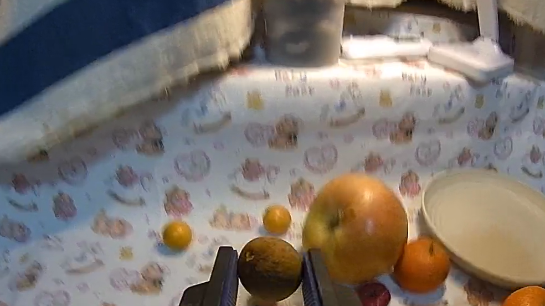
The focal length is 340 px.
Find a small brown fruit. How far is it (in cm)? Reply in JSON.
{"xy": [268, 268], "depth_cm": 11.0}
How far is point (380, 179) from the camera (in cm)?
37.4
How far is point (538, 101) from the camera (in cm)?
35.2
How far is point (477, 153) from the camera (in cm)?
37.8
